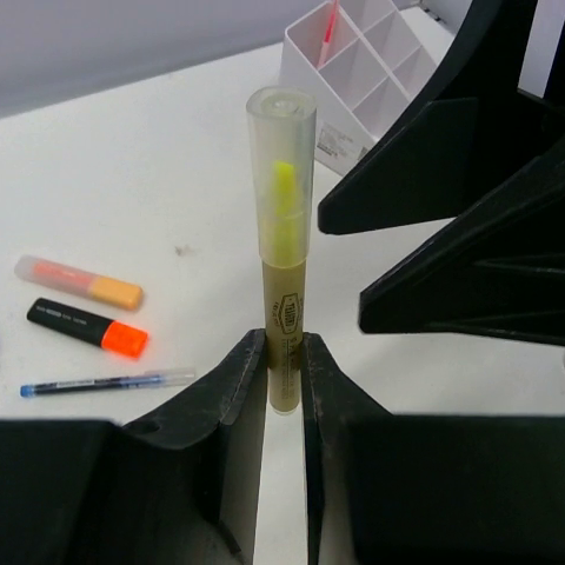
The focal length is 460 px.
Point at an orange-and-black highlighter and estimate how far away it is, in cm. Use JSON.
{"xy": [87, 326], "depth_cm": 40.3}
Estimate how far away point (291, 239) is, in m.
0.100
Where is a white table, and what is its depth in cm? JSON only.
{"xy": [166, 153], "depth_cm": 53.8}
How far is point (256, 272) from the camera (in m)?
0.480
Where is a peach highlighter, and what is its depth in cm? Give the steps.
Position in the image: (78, 280)
Edges: (16, 263), (141, 301)
Size in the image = sqrt((141 - 16)^2 + (301 - 263)^2) = 131 px
True size: about 12.5 cm
Depth = focal length * true size / size in the image = 460 * 12.5 / 131 = 43.9 cm
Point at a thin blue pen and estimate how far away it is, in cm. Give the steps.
Position in the image: (107, 381)
Edges: (20, 390), (193, 376)
Size in the image = sqrt((193 - 20)^2 + (390 - 376)^2) = 174 px
True size: about 14.0 cm
Depth = focal length * true size / size in the image = 460 * 14.0 / 174 = 37.0 cm
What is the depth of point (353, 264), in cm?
50.8
